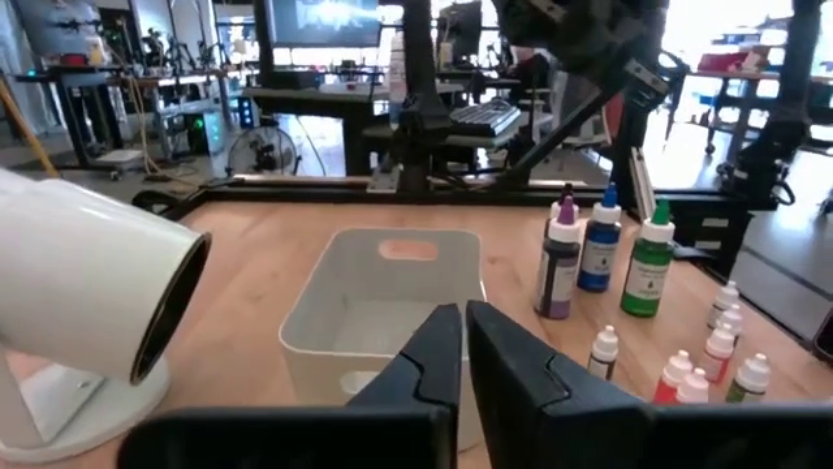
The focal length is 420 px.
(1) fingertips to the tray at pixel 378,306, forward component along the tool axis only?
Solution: ~28.3 centimeters
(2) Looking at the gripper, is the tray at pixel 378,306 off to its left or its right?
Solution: left
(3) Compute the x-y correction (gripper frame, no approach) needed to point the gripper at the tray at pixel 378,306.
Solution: 5.3 centimeters left, 15.5 centimeters down
